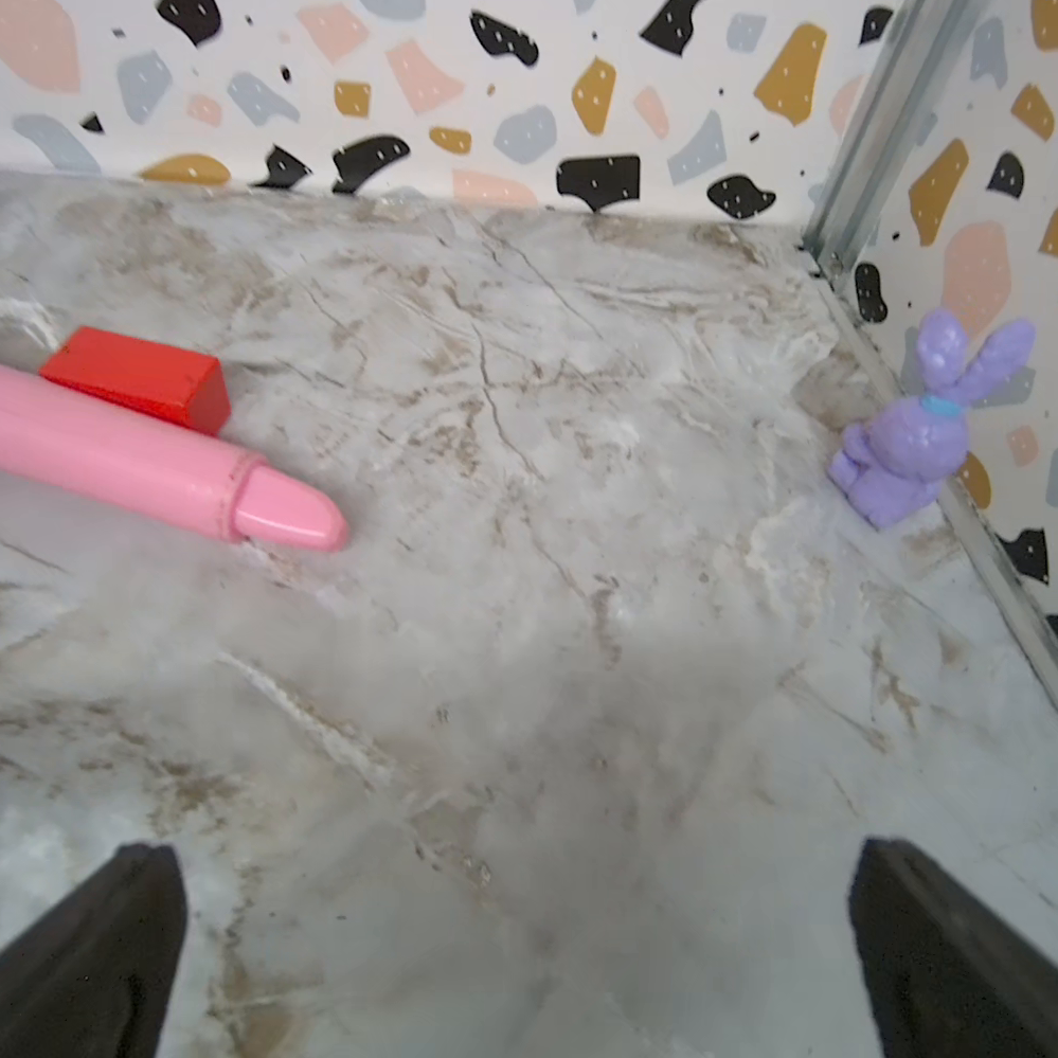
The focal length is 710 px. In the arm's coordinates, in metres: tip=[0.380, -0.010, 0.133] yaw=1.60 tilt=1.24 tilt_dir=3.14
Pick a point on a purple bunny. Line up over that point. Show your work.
Purple bunny: at (914, 434)
Going straight down, the gripper lands at: (477, 1040)
Error right in the picture ~ 0.156 m
Error up in the picture ~ 0.174 m
Picture right, in the arm's axes = (cos(yaw), sin(yaw)) = (cos(1.60), sin(1.60)) = (-0.029, 1.000)
Picture up, in the arm's axes = (-sin(yaw), cos(yaw)) = (-1.000, -0.029)
Move = error right * picture right + error up * picture up = 0.156 * (-0.029, 1.000) + 0.174 * (-1.000, -0.029) = (-0.179, 0.151) m
New position = tip + move = (0.380, -0.010) + (-0.179, 0.151) = (0.201, 0.141) m
Length of the move = sqrt((-0.179)**2 + 0.151**2) = 0.234 m
Lined up already (within 0.02 m)? 0.234 >= 0.02, so no
